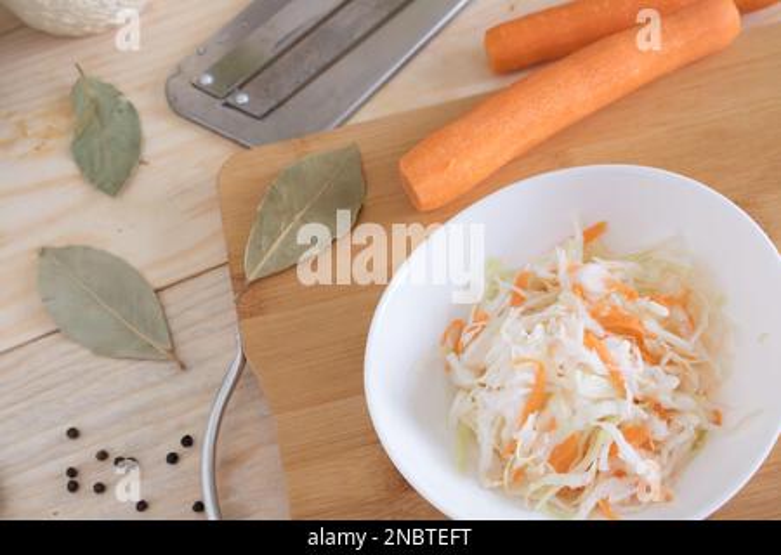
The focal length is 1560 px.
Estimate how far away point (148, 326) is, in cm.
73.6
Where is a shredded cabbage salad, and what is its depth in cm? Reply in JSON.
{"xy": [587, 375], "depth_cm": 63.9}
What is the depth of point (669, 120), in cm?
72.9
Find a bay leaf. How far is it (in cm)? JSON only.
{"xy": [103, 304], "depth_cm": 74.3}
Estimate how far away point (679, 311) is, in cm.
66.3
